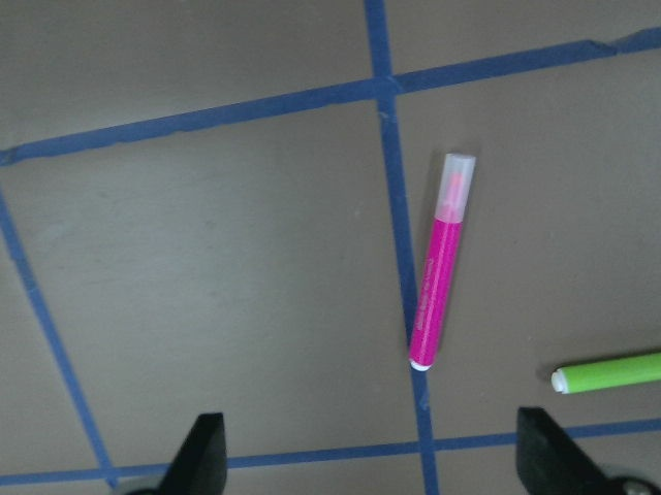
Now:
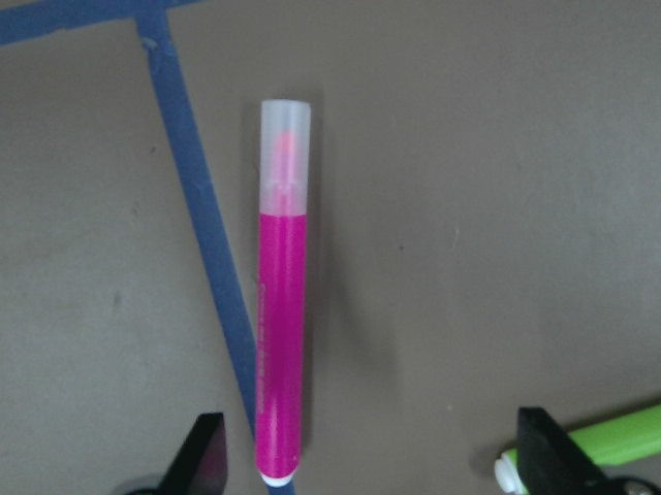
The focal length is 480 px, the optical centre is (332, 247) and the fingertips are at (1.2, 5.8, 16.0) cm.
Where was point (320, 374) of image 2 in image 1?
[454, 312]
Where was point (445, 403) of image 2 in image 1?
[527, 335]
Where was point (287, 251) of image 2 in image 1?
[448, 242]
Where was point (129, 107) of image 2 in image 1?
[365, 151]
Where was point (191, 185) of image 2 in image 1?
[394, 196]
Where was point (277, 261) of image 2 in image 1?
[441, 246]
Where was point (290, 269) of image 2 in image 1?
[447, 252]
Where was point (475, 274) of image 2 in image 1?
[559, 262]
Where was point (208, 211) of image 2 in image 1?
[401, 213]
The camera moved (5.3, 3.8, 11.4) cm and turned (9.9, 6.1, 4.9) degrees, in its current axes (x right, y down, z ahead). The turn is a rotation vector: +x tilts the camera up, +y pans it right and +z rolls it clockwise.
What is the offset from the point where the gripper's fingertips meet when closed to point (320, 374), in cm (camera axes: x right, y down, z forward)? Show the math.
Match in image 1: (454, 312)
Lens distortion: small
With the camera's turn undone = (454, 312) rotated by (-9.9, -6.1, -4.9) degrees = (413, 388)
Parallax in x = 413 − 320 = 93 px
Pixels from centre = 413 − 332 = 81 px
Depth = (focal length × move right − pixels from centre × move ahead) / parallax = (480 × 5.3 − 81 × 11.4) / 93 = (2544 − 923.4) / 93 = 1620.6 / 93 = 17.4 cm
Right of the camera = (x − centre x) × depth / focal length = (320 − 332) × 17.4 / 480 = -0.4 cm
Down from the camera = (y − centre y) × depth / focal length = (374 − 247) × 17.4 / 480 = 4.6 cm
From the fingertips = (right, down, depth) − fingertips = (-0.4, 4.6, 17.4) − (1.2, 5.8, 16.0) = (-1.6, -1.2, 1.4) cm
Between the fingers? no
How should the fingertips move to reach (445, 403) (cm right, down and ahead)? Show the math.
Match in image 1: (527, 335)
Lens distortion: small
With the camera's turn undone = (527, 335) rotated by (-9.9, -6.1, -4.9) degrees = (487, 404)
Parallax in x = 487 − 445 = 42 px
Pixels from centre = 487 − 332 = 155 px
Depth = (focal length × move right − pixels from centre × move ahead) / parallax = (480 × 5.3 − 155 × 11.4) / 42 = (2544 − 1767) / 42 = 777 / 42 = 18.5 cm
Right of the camera = (x − centre x) × depth / focal length = (445 − 332) × 18.5 / 480 = 4.4 cm
Down from the camera = (y − centre y) × depth / focal length = (403 − 247) × 18.5 / 480 = 6.0 cm
From the fingertips = (right, down, depth) − fingertips = (4.4, 6.0, 18.5) − (1.2, 5.8, 16.0) = (3.2, 0.2, 2.5) cm
Between the fingers? no
